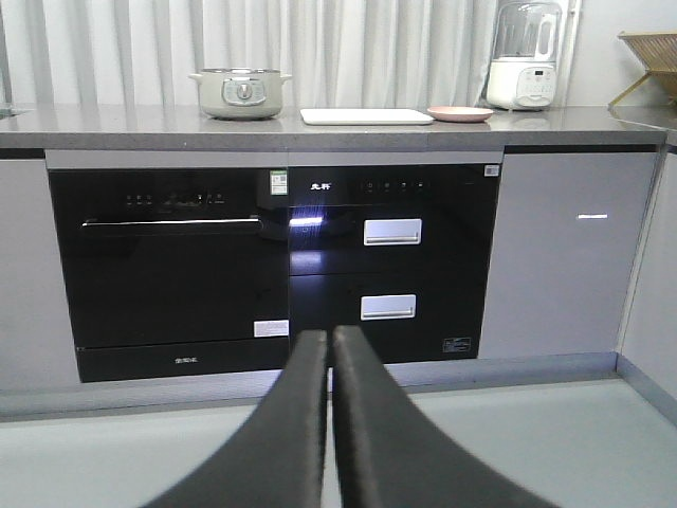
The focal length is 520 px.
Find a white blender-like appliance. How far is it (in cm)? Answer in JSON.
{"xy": [523, 71], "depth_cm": 177.6}
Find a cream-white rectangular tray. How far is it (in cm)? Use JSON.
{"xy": [321, 116], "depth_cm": 159.0}
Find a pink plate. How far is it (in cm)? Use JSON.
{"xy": [447, 113], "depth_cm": 153.8}
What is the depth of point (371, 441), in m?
0.07
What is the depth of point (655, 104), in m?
2.08
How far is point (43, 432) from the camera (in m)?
1.47
